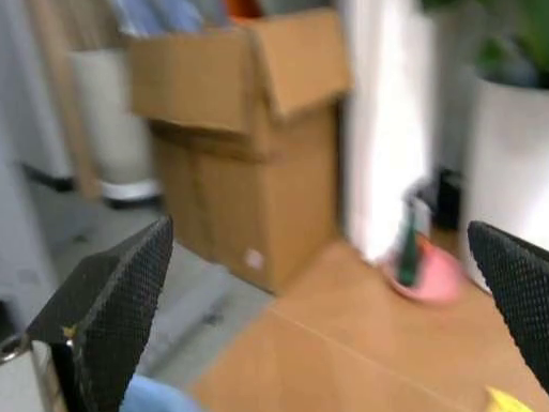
Pixel (75, 143) has a depth from the camera of one hundred sixty-one centimetres.
Between pixel (88, 21) and pixel (272, 387), the lens is nearest to pixel (272, 387).
Checking pixel (326, 1) against pixel (166, 107), the farther from the camera turns out to be pixel (326, 1).
In this image, the depth of pixel (198, 370) is roughly eighty-two centimetres.
